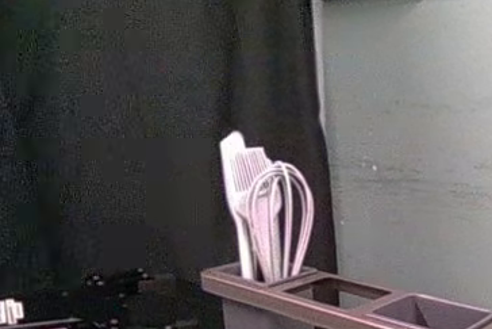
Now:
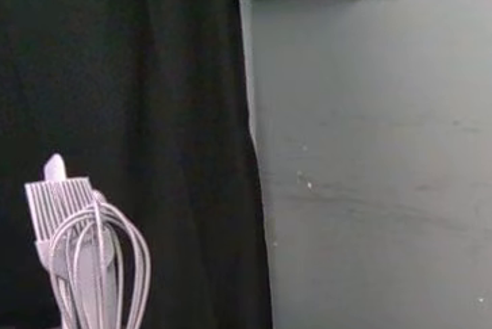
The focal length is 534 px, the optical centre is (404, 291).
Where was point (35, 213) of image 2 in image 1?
[231, 172]
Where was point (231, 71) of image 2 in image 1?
[305, 67]
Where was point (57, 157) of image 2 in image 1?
[235, 134]
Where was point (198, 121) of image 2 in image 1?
[276, 112]
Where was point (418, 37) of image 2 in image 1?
[476, 31]
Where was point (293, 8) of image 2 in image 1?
[361, 9]
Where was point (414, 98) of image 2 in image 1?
[472, 86]
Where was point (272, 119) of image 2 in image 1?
[340, 110]
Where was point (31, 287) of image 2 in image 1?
[139, 260]
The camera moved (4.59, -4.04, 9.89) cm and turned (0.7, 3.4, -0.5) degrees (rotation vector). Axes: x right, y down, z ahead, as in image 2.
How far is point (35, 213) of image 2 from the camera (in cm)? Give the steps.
Same point in image 1: (231, 172)
Lens distortion: small
Without the rotation = (231, 172) rotated by (-0.7, -3.4, 0.5) degrees = (197, 175)
Shift in x = 197 − 35 = 162 px
Pixels from centre = 197 − 404 = -207 px
Depth = (focal length × move right − pixels from centre × move ahead) ÷ shift = (534 × 4.59 − (-207) × 9.89) ÷ 162 = (2451.06 − (-2047.23)) ÷ 162 = 4498.29 ÷ 162 = 27.8 cm
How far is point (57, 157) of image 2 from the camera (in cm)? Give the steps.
Same point in image 1: (235, 134)
Lens distortion: small
Without the rotation = (235, 134) rotated by (-0.7, -3.4, 0.5) degrees = (201, 136)
Shift in x = 201 − 57 = 144 px
Pixels from centre = 201 − 404 = -203 px
Depth = (focal length × move right − pixels from centre × move ahead) ÷ shift = (534 × 4.59 − (-203) × 9.89) ÷ 144 = (2451.06 − (-2007.67)) ÷ 144 = 4458.73 ÷ 144 = 31.0 cm
